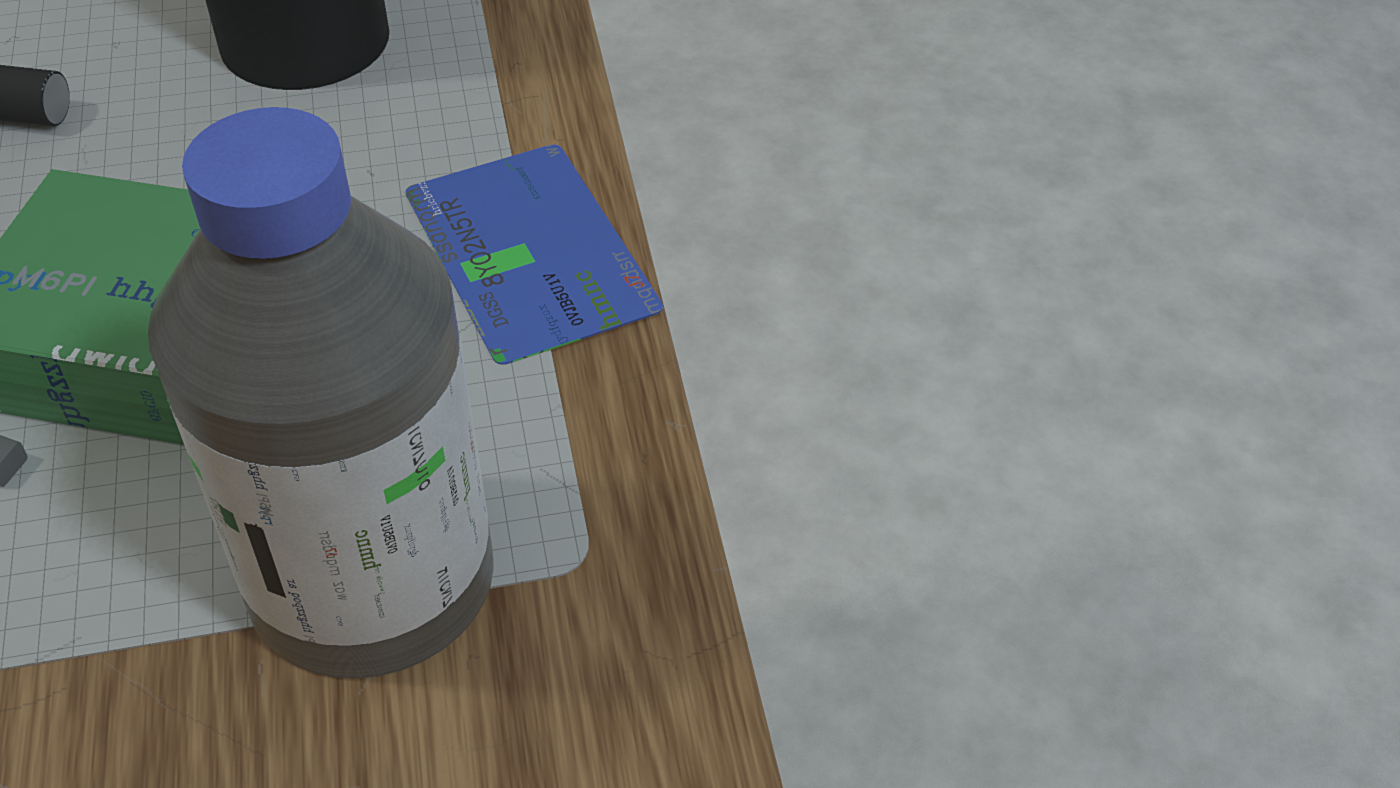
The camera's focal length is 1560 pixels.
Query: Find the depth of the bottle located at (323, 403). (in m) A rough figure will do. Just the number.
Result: 0.31
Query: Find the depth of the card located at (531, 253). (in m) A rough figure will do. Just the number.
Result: 0.48
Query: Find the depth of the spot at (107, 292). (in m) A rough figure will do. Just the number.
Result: 0.43
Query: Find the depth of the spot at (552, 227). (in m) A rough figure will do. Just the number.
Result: 0.49
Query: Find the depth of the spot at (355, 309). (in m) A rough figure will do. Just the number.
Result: 0.31
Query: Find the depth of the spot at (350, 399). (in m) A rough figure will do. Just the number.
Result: 0.31
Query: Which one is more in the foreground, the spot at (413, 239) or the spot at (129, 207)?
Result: spot at (413, 239)
